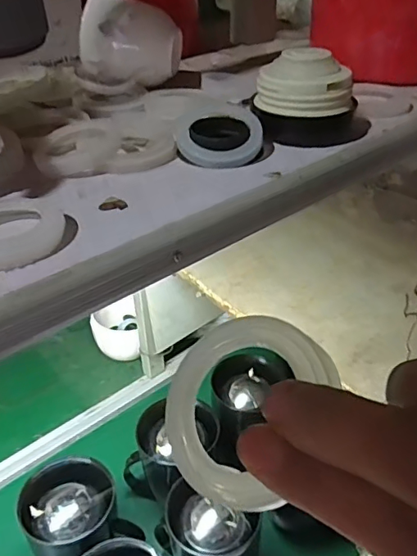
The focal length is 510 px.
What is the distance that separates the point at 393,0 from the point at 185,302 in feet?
2.486

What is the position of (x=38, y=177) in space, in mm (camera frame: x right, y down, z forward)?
(-106, -63, 319)

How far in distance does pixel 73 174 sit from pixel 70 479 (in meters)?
0.565

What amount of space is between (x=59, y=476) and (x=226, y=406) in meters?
0.277

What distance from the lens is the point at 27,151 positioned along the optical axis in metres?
0.336

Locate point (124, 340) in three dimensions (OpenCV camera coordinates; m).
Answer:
(-0.187, 0.138, 1.137)

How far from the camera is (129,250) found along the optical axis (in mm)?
249

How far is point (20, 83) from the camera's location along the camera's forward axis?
455 millimetres

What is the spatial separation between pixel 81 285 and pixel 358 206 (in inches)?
36.93

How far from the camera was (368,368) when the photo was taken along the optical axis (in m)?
0.705

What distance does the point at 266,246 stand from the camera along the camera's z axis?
0.966 m

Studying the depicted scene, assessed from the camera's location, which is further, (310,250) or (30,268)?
(310,250)

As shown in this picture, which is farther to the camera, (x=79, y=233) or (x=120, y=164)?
(x=120, y=164)

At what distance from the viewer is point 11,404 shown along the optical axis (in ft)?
3.585

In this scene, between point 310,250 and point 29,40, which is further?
point 310,250

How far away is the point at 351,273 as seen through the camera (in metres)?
0.908

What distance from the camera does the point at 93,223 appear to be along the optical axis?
0.273 m

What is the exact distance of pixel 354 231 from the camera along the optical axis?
100.4 centimetres

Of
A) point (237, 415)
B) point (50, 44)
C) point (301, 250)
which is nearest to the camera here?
point (50, 44)

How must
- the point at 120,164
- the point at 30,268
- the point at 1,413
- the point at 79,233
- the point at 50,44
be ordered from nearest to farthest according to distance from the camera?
1. the point at 30,268
2. the point at 79,233
3. the point at 120,164
4. the point at 50,44
5. the point at 1,413

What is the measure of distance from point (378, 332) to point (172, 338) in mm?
449

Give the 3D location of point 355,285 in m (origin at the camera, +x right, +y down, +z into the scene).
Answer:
(0.258, 0.013, 0.883)
